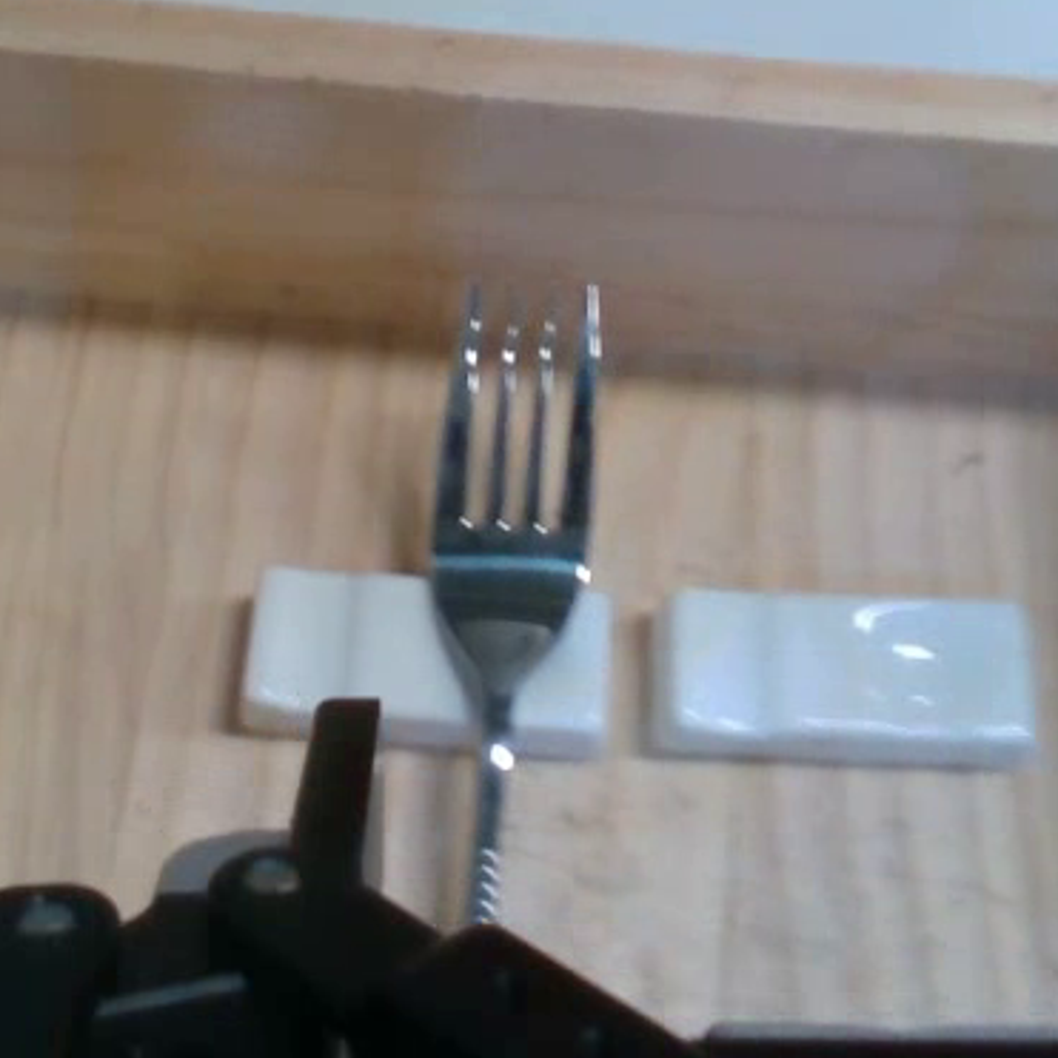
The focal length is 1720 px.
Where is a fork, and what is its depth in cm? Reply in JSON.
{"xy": [509, 574], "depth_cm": 35.5}
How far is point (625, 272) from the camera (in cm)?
37.7
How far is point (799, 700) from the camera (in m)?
0.354
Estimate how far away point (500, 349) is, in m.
0.386
